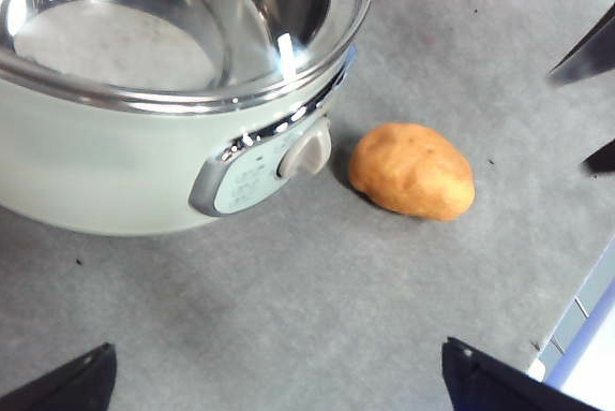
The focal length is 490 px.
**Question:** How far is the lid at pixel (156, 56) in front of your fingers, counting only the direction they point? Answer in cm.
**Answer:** 25.1 cm

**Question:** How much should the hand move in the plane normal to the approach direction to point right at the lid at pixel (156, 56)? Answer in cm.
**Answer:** left 8.5 cm and up 8.4 cm

